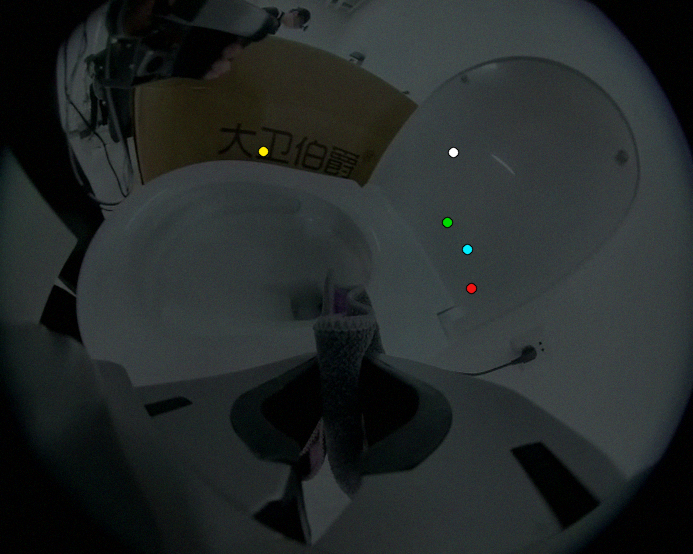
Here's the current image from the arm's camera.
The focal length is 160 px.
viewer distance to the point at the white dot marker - 18.4 cm
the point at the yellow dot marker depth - 30.0 cm
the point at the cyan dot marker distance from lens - 17.0 cm
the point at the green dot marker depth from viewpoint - 19.5 cm
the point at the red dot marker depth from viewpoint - 16.3 cm
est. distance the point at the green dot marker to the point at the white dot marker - 11.7 cm
